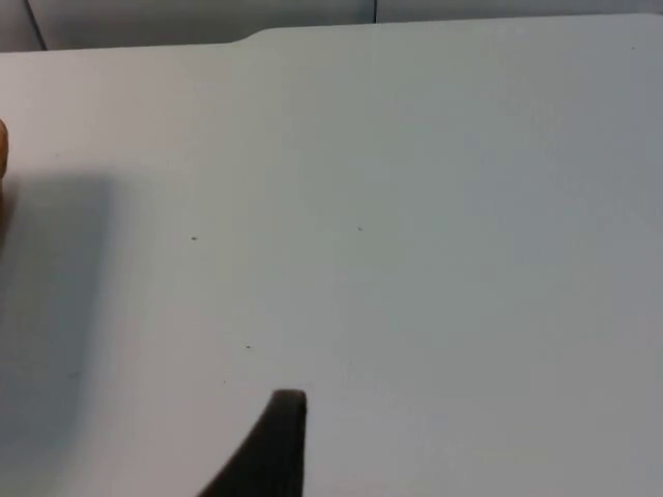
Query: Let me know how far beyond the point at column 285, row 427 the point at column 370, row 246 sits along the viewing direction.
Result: 42.0 cm
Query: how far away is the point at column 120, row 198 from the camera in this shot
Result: 56.4 cm
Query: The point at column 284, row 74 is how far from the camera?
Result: 68.6 cm
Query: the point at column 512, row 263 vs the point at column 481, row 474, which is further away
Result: The point at column 512, row 263
